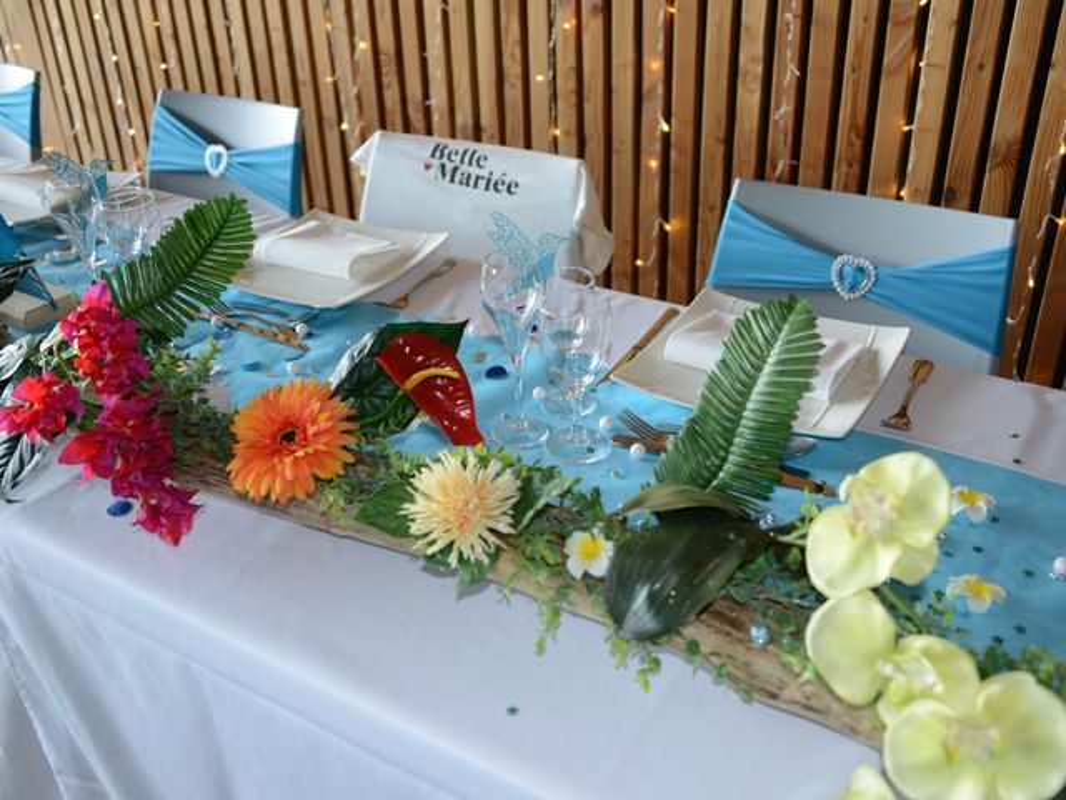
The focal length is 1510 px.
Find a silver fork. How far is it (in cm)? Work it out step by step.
Location: (675, 429)
Endpoints: (622, 422), (813, 449)
Size in the image = √((813 − 622)² + (449 − 422)²) = 193 px
True size ≈ 20.1 cm
Distance = focal length × true size / size in the image = 1510 × 20.1 / 193 = 157.3 cm
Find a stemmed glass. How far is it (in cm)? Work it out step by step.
Location: (515, 327)
Endpoints: (505, 255), (522, 445)
Size in the image = √((522 − 505)² + (445 − 255)²) = 191 px
True size ≈ 19.4 cm
Distance = focal length × true size / size in the image = 1510 × 19.4 / 191 = 153.4 cm
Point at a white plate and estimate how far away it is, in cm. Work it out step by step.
Location: (811, 409)
Endpoints: (625, 365), (885, 375)
Size in the image = √((885 − 625)² + (375 − 365)²) = 260 px
True size ≈ 28.0 cm
Distance = focal length × true size / size in the image = 1510 × 28.0 / 260 = 162.6 cm
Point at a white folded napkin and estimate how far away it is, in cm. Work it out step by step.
Location: (713, 339)
Endpoints: (670, 337), (853, 367)
Size in the image = √((853 − 670)² + (367 − 337)²) = 185 px
True size ≈ 20.2 cm
Distance = focal length × true size / size in the image = 1510 × 20.2 / 185 = 164.9 cm
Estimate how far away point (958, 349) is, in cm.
188.6
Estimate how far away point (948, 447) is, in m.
1.541
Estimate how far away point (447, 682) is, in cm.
130.2
